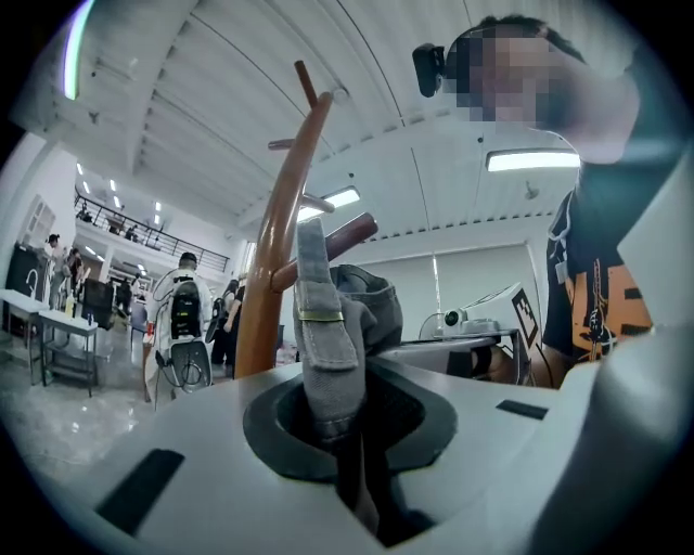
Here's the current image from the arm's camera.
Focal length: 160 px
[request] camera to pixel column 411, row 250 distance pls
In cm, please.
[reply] roughly 302.9cm
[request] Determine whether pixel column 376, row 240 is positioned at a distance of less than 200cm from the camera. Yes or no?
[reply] no
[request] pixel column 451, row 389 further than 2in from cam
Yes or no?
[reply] yes
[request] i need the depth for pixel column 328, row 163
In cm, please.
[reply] roughly 160.5cm
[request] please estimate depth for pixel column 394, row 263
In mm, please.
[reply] roughly 3286mm
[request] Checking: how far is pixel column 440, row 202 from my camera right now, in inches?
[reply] roughly 82.4in
